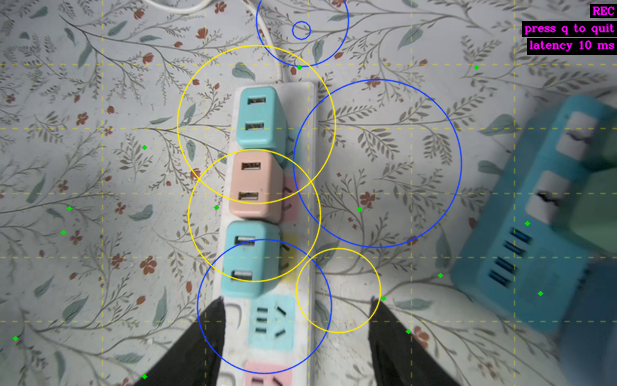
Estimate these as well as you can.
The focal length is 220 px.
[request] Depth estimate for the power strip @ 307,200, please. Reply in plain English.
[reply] About 17.1 centimeters.
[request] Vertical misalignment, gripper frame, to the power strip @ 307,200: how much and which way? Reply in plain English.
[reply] I'd say 0.2 centimeters up.
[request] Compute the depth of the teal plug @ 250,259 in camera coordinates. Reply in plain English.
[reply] Somewhere near 12.3 centimeters.
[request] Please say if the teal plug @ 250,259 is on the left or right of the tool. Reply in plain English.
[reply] Left, that's it.
